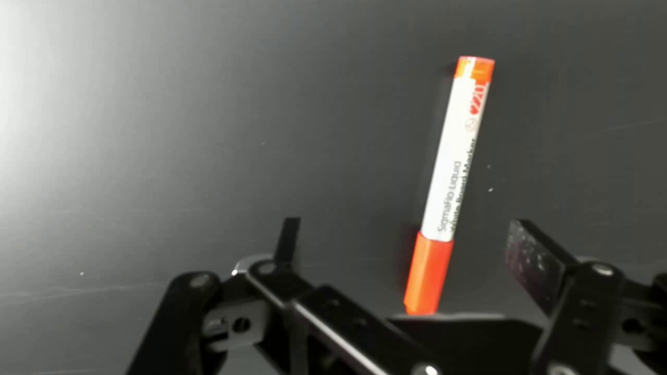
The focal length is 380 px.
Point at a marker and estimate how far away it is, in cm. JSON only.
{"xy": [434, 244], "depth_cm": 20.5}
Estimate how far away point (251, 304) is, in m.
0.11
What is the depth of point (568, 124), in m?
0.20
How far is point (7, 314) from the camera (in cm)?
23.7
